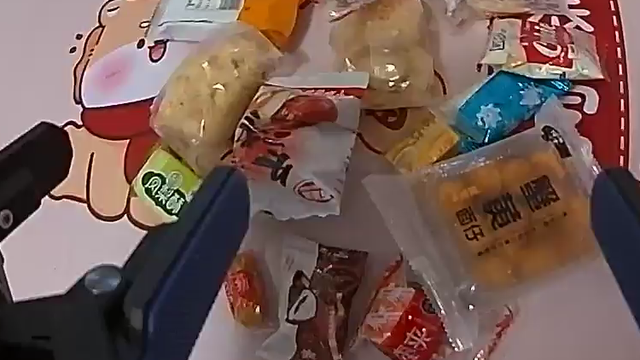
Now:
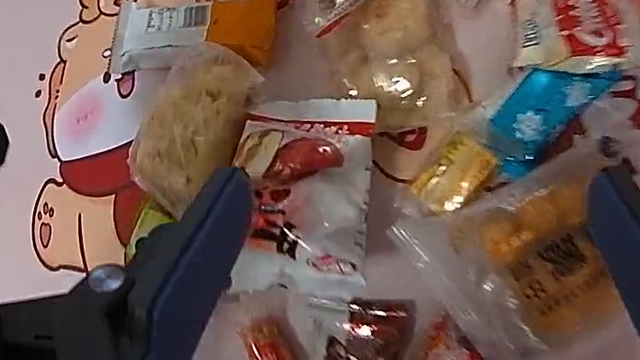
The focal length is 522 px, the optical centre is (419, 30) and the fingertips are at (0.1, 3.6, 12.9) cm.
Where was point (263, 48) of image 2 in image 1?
[283, 34]
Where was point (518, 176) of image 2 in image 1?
[474, 148]
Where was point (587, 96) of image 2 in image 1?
[539, 98]
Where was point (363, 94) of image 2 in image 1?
[360, 70]
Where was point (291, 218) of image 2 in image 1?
[288, 152]
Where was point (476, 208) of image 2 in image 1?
[436, 168]
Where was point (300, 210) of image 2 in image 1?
[296, 148]
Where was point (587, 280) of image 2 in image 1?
[522, 232]
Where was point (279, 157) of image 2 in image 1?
[286, 106]
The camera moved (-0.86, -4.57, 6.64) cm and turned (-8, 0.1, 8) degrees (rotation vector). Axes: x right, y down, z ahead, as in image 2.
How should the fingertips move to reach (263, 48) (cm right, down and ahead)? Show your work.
Same point in image 1: (283, 34)
Lens distortion: small
Corrected for the turn = (283, 34) rotated by (8, -0.1, -8) degrees = (278, -20)
Parallax in y = -20 - 48 = -68 px
Pixels from centre = -20 - 30 = -50 px
Depth = (focal length * move down - pixels from centre * move ahead) / parallax = (522 * (-4.57) - (-50) * 6.64) / (-68) = (-2385.54 - (-332)) / (-68) = -2053.54 / (-68) = 30.2 cm
Right of the camera ≈ -9.4 cm
Down from the camera ≈ 1.0 cm
Offset = (right, down, depth) - fingertips = (-9.4, 1.0, 30.2) - (0.1, 3.6, 12.9) = (-9.5, -2.6, 17.3) cm
Is that point where the fingertips would close? no
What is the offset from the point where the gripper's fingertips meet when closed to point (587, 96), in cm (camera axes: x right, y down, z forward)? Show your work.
Same point in image 1: (539, 98)
Lens distortion: small
Corrected for the turn = (539, 98) rotated by (8, -0.1, -8) degrees = (540, 8)
Parallax in y = 8 - 96 = -88 px
Pixels from centre = 8 - 30 = -22 px
Depth = (focal length * move down - pixels from centre * move ahead) / parallax = (522 * (-4.57) - (-22) * 6.64) / (-88) = (-2385.54 - (-146.08)) / (-88) = -2239.46 / (-88) = 25.4 cm
Right of the camera ≈ 8.6 cm
Down from the camera ≈ 3.4 cm
Offset = (right, down, depth) - fingertips = (8.6, 3.4, 25.4) - (0.1, 3.6, 12.9) = (8.5, -0.2, 12.5) cm
Is that point where the fingertips would close? no
